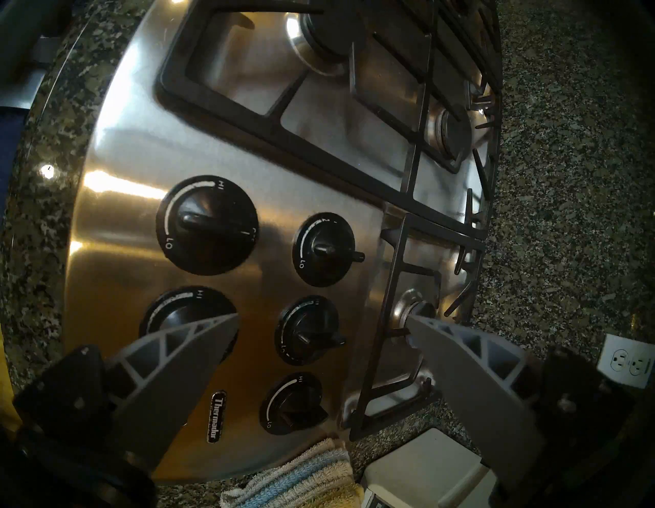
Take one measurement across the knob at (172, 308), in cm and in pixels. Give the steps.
Actual size ≈ 5.4 cm
Edges: (144, 316), (224, 296)
Apparent size = √((224 − 144)² + (316 − 296)²) = 82 px
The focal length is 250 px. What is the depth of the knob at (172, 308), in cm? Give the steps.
Depth = focal length × actual size ÷ apparent size = 250 × 5.4 ÷ 82 = 16.5 cm
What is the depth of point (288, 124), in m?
0.212
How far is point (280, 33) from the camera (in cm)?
19.5
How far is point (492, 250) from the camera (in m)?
0.449
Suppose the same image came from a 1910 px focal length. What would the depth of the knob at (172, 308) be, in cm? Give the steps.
Depth = focal length × actual size ÷ apparent size = 1910 × 5.4 ÷ 82 = 125.8 cm
